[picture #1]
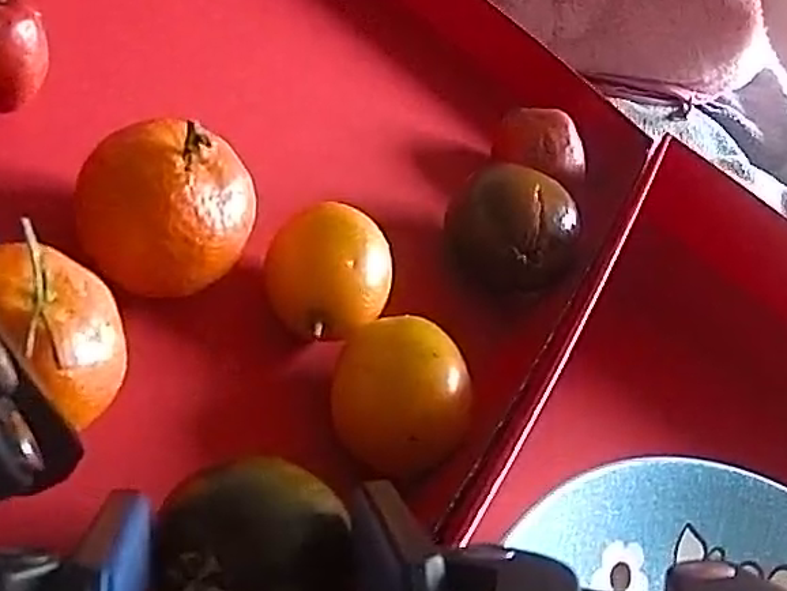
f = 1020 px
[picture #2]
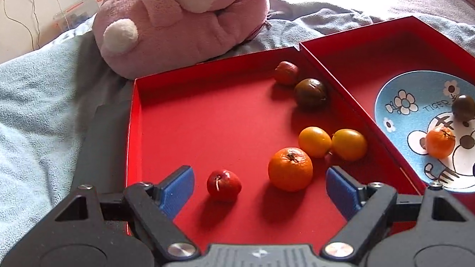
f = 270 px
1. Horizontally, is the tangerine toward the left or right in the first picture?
left
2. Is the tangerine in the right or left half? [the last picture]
right
